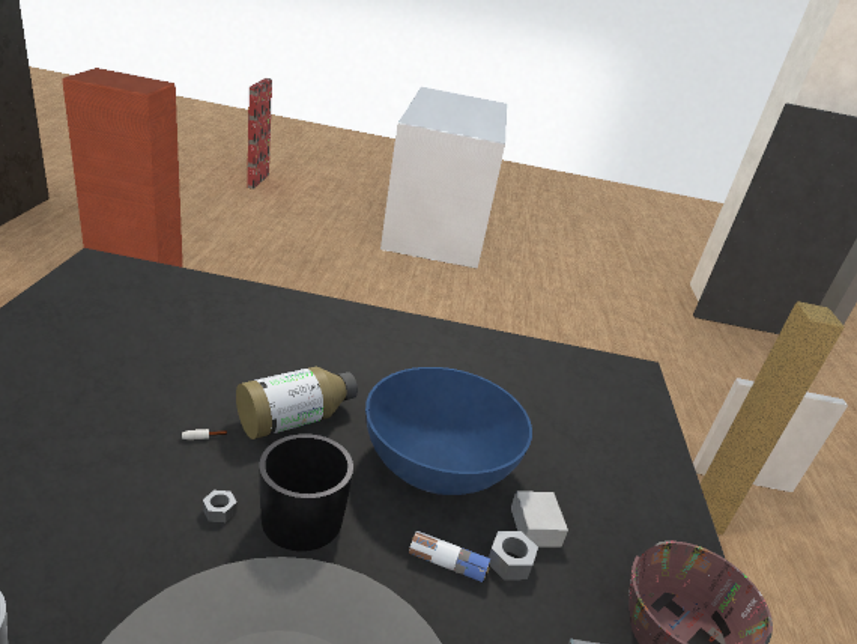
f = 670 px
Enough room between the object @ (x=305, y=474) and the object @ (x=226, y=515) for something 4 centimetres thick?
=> No.
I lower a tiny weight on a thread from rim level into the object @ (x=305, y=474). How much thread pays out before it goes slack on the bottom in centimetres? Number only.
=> 6
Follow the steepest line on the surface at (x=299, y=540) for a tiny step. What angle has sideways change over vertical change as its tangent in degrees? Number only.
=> 4
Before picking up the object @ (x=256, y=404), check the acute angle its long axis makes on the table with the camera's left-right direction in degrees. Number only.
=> 35
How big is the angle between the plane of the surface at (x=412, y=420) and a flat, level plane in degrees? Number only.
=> 43
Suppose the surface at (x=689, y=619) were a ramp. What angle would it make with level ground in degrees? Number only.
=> 0
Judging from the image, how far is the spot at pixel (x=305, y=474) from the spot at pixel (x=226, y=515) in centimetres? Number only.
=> 8
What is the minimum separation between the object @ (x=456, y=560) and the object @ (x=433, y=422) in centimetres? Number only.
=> 4
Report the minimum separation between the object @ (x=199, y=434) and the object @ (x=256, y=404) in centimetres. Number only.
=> 2
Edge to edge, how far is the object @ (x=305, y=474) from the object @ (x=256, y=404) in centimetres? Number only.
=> 6
